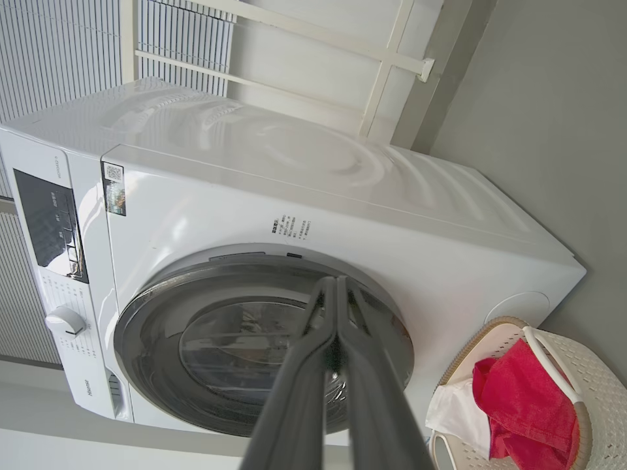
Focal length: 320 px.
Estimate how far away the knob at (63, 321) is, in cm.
48.5
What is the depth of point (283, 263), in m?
0.411
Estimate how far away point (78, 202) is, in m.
0.406
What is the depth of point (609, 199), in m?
0.500
